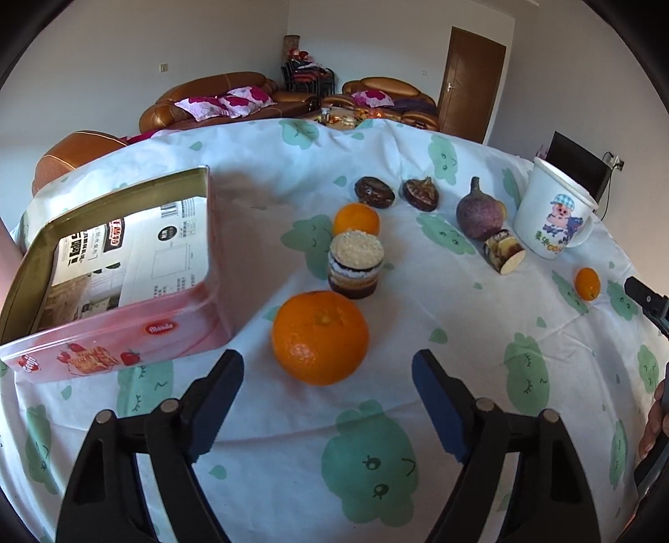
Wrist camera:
<question>Compute the depth of point (409, 258) in camera coordinates. A rough figure will do. Don't use digits.</question>
<answer>Nineteen centimetres</answer>
<question>Distance of the purple fig-shaped fruit seen at (478, 216) relative to the cut roll seen at (503, 254)? A rough figure will do. Don't use digits.</question>
<answer>Four centimetres</answer>
<question>How much more depth does the purple fig-shaped fruit seen at (478, 216) have than the large orange seen at (320, 335)? A rough figure will do. Don't use digits.</question>
<answer>Nine centimetres</answer>
<question>The open pink tin seen at (121, 333) closer than 6.5 centimetres to the lens? Return a boolean.</question>
<answer>False</answer>
<question>Depth of point (366, 73) from the viewer? A rough figure will do. Don't use digits.</question>
<answer>Two hundred ninety-five centimetres</answer>
<question>From where this photo was taken, how far away is the cut roll seen at (503, 254)? A rough figure will do. Don't use digits.</question>
<answer>Eighteen centimetres</answer>
